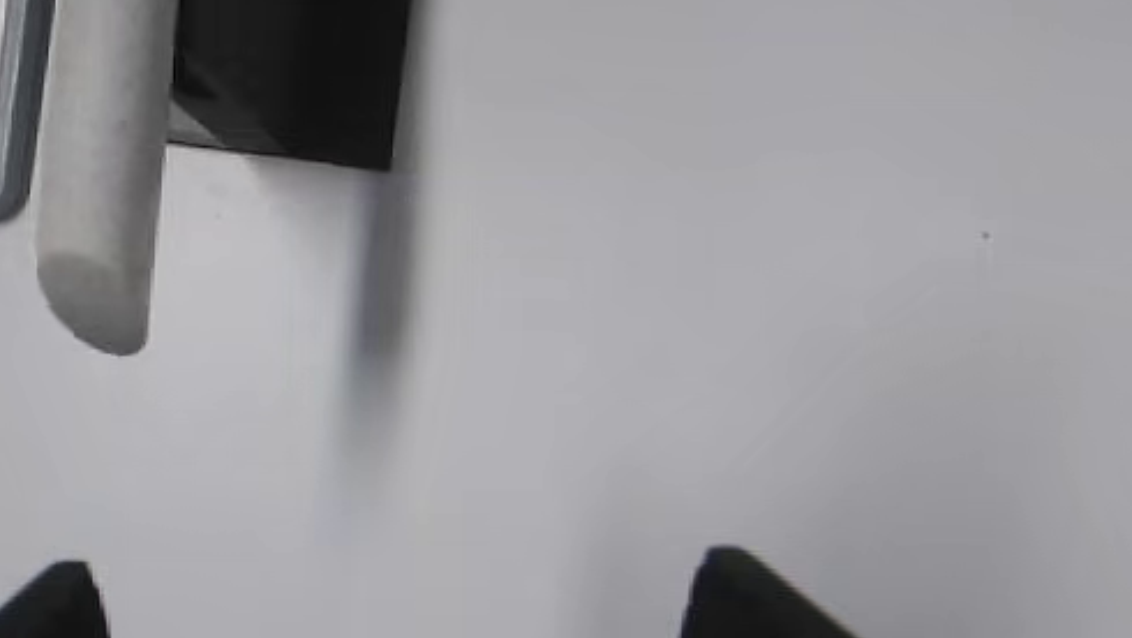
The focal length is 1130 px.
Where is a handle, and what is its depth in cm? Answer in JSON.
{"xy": [107, 128], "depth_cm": 20.8}
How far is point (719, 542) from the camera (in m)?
0.347
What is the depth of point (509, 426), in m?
0.350
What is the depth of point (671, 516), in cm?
34.8
